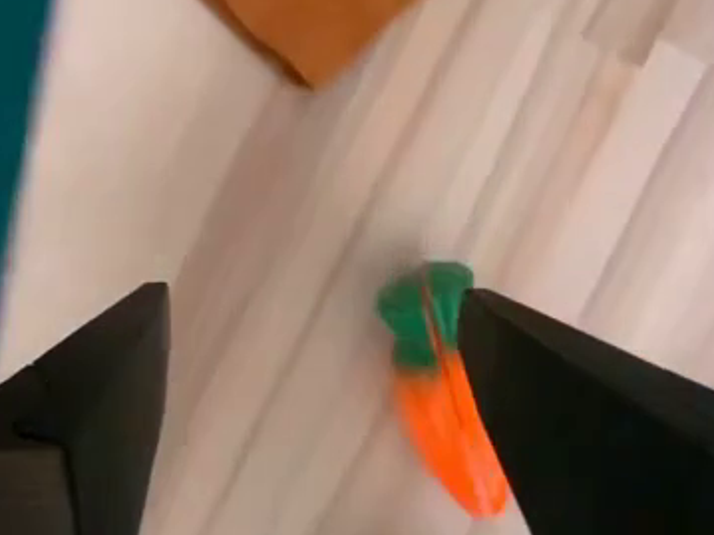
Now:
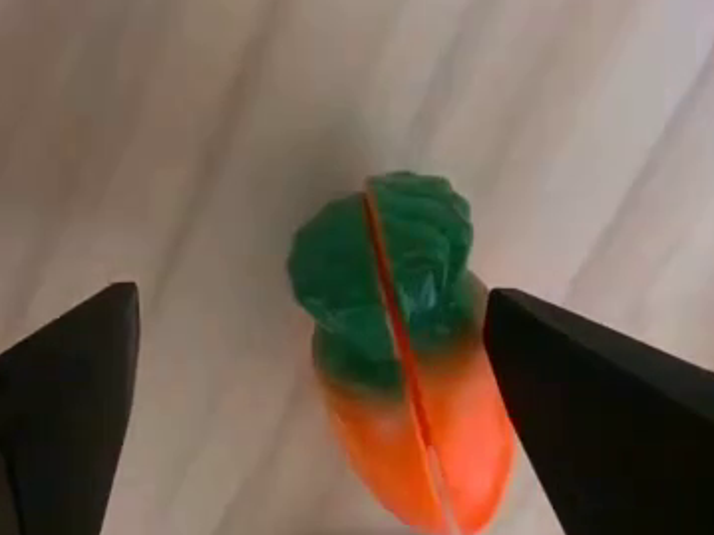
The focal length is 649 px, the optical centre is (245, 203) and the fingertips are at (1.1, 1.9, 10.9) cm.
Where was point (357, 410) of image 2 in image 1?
[415, 385]
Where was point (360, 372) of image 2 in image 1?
[416, 358]
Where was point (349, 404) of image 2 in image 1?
[411, 382]
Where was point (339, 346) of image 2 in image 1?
[405, 345]
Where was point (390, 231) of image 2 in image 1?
[432, 284]
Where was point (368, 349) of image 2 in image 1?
[420, 341]
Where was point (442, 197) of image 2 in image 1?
[463, 272]
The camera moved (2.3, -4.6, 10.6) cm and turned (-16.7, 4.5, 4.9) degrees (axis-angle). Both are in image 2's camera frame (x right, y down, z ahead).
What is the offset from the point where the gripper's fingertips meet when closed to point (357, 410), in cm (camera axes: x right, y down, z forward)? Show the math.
Match in image 1: (415, 385)
Lens distortion: small
With the camera's turn undone = (415, 385) rotated by (16.7, -4.5, -4.9) degrees = (363, 178)
Shift in y = 178 - 410 = -232 px
Pixels from centre = 178 - 203 = -25 px
Depth = (focal length * move down - pixels from centre * move ahead) / shift = (649 * (-4.6) - (-25) * 10.6) / (-232) = (-2985.4 - (-265)) / (-232) = -2720.4 / (-232) = 11.7 cm
Right of the camera = (x - centre x) * depth / focal length = (357 - 245) * 11.7 / 649 = 2.0 cm
Down from the camera = (y - centre y) * depth / focal length = (410 - 203) * 11.7 / 649 = 3.7 cm
From the fingertips = (right, down, depth) - fingertips = (2.0, 3.7, 11.7) - (1.1, 1.9, 10.9) = (0.9, 1.8, 0.8) cm
If I closed now, would that point be between the fingertips? no
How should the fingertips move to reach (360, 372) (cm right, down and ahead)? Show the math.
Match in image 1: (416, 358)
Lens distortion: small
With the camera's turn undone = (416, 358) rotated by (16.7, -4.5, -4.9) degrees = (363, 153)
Shift in y = 153 - 372 = -219 px
Pixels from centre = 153 - 203 = -50 px
Depth = (focal length * move down - pixels from centre * move ahead) / shift = (649 * (-4.6) - (-50) * 10.6) / (-219) = (-2985.4 - (-530)) / (-219) = -2455.4 / (-219) = 11.2 cm
Right of the camera = (x - centre x) * depth / focal length = (360 - 245) * 11.2 / 649 = 2.0 cm
Down from the camera = (y - centre y) * depth / focal length = (372 - 203) * 11.2 / 649 = 2.9 cm
From the fingertips = (right, down, depth) - fingertips = (2.0, 2.9, 11.2) - (1.1, 1.9, 10.9) = (0.9, 1.0, 0.3) cm
If I closed now, would that point be between the fingertips? maybe
